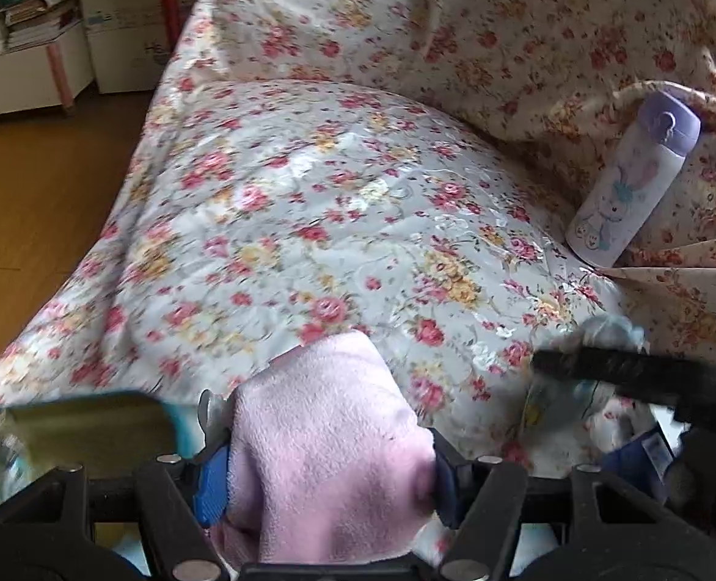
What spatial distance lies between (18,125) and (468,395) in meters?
1.65

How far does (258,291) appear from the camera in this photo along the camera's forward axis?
347 mm

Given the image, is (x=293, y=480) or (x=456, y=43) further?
(x=456, y=43)

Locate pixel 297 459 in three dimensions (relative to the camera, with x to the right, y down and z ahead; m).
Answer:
(-0.017, 0.047, 0.120)

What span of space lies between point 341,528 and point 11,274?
1036mm

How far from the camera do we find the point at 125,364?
304 mm

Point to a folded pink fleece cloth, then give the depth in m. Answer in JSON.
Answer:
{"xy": [329, 441], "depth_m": 0.124}

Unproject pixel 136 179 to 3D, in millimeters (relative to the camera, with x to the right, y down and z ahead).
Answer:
(-299, -158, 561)

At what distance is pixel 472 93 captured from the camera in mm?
573

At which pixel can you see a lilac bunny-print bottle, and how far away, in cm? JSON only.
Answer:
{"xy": [628, 185], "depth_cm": 35.1}

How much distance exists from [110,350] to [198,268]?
99 mm

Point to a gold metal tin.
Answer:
(23, 429)

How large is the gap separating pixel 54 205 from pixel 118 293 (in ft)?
2.76

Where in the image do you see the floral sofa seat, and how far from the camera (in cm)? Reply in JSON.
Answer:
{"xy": [329, 208], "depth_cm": 41.0}

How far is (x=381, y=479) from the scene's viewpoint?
0.387ft

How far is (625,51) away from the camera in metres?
0.38

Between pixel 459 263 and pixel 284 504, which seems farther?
pixel 459 263

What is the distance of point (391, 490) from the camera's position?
0.384 feet

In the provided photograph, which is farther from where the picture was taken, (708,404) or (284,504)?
(708,404)

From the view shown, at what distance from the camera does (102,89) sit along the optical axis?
1252 mm

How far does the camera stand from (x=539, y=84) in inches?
19.63
